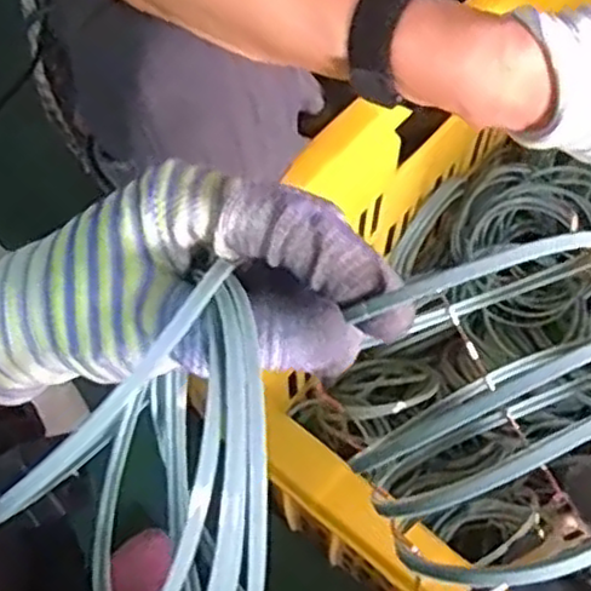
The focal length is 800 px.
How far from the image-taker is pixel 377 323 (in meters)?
0.229

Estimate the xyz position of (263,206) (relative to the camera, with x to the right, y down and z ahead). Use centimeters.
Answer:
(-0.9, -2.5, 23.1)

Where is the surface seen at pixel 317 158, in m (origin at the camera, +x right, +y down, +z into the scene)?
(0.014, -0.084, 0.497)

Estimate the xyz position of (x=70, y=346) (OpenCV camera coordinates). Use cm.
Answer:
(-6.7, 1.6, 24.3)

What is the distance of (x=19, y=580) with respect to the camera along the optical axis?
399mm

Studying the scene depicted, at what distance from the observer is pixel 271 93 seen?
1.452 feet

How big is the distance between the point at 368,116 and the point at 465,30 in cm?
15.6

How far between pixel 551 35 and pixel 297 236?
7.48 inches

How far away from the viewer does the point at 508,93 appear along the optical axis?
36.2cm

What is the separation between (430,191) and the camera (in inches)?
25.89

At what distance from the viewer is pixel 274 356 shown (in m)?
0.226

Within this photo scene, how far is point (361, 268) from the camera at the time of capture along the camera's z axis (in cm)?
22.7

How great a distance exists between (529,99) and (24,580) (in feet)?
1.101

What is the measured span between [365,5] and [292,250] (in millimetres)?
192

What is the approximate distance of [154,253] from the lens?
9.42 inches

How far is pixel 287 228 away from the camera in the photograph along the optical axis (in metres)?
0.228
